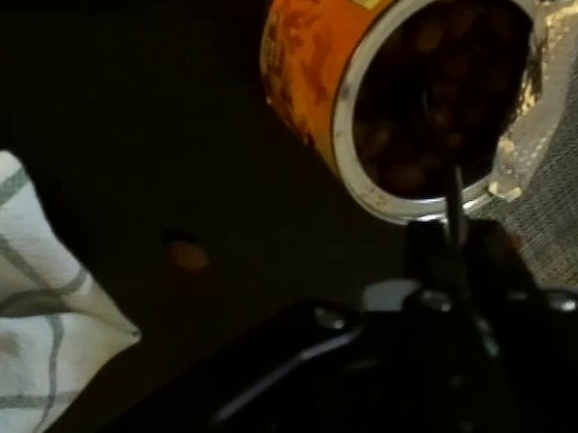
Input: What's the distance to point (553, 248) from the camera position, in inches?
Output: 14.9 inches
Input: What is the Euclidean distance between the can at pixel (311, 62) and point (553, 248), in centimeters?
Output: 21.7 centimeters
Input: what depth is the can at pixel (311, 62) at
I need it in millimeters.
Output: 213 millimeters
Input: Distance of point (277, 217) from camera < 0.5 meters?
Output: yep
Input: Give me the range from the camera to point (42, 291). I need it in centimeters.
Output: 23.9 centimeters
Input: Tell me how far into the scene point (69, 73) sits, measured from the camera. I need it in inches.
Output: 9.5 inches
